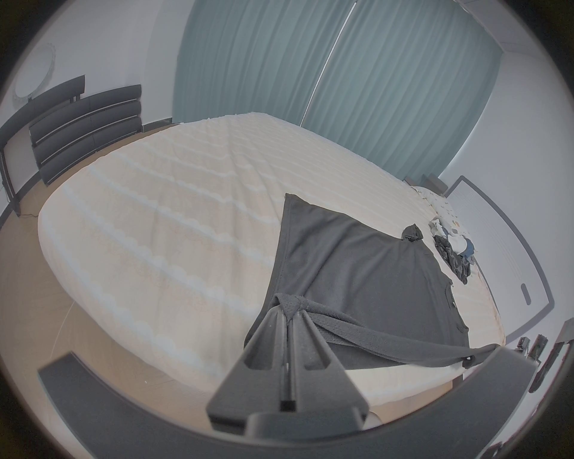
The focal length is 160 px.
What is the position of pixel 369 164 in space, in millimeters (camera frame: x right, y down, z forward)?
(640, -498, 1051)

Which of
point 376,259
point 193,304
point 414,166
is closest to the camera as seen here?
point 193,304

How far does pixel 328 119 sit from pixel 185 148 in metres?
1.47

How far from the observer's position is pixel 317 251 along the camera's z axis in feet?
0.84

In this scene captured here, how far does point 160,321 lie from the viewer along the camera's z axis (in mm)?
121

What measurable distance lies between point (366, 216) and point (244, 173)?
14.21 inches

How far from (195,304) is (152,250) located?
94 mm

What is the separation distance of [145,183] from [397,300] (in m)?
0.54

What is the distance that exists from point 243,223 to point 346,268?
192 mm

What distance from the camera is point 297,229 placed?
0.911 ft

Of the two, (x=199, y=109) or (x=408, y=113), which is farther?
(x=199, y=109)

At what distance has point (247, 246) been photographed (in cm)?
22.6

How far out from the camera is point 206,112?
1.49 meters

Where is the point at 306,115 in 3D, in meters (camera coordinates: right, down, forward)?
(0.203, -1.139, 1.331)

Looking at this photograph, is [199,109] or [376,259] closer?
[376,259]

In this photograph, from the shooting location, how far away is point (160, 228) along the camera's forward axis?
18.9cm

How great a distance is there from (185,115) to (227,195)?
2278 millimetres

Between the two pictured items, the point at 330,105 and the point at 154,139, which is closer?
the point at 154,139

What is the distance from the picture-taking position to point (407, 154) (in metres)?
1.34

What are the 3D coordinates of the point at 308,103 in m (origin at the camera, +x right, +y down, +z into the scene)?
(0.216, -1.235, 1.252)

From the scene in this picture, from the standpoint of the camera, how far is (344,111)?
48.23 inches

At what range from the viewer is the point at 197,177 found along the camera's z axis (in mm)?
291

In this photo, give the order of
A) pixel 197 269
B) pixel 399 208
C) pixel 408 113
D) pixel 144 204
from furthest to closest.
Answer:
1. pixel 408 113
2. pixel 399 208
3. pixel 144 204
4. pixel 197 269
